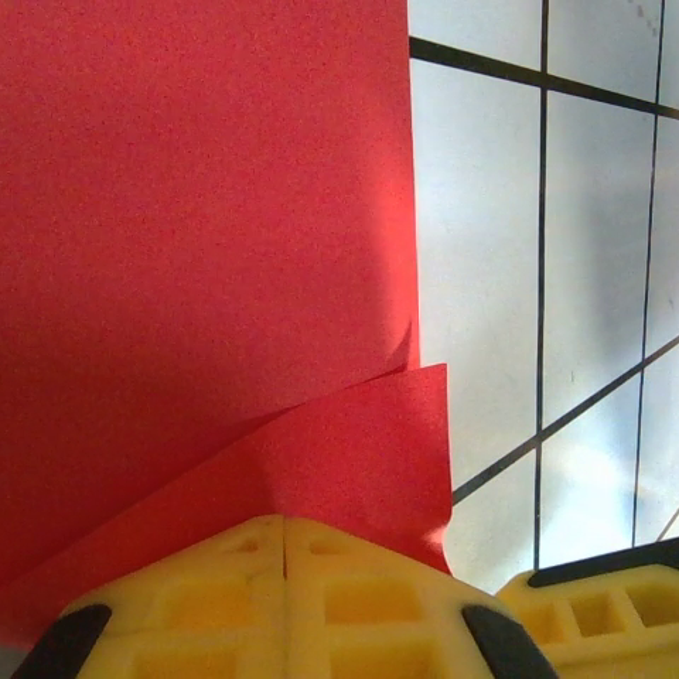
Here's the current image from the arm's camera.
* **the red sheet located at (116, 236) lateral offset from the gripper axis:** left: 21 millimetres
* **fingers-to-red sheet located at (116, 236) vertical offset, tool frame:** up: 53 millimetres
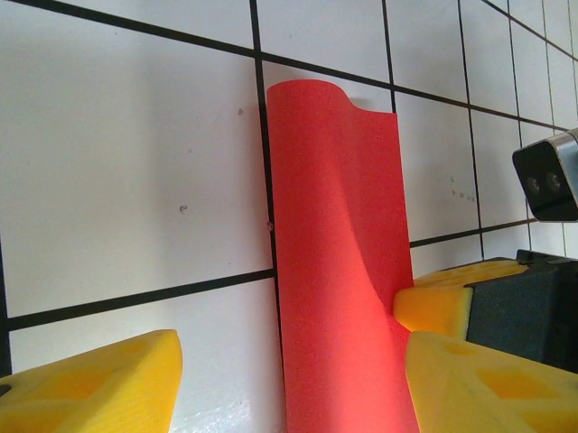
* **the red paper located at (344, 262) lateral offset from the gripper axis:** right: 24 millimetres
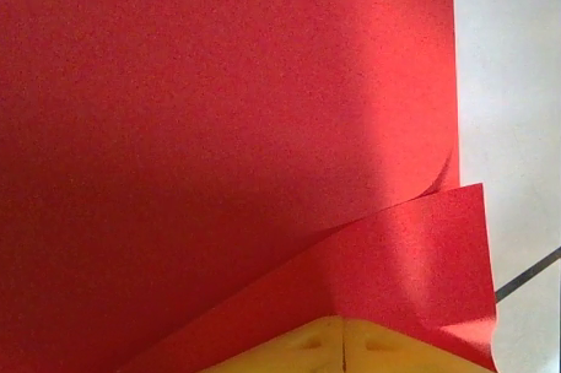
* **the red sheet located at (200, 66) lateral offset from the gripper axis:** left: 20 millimetres
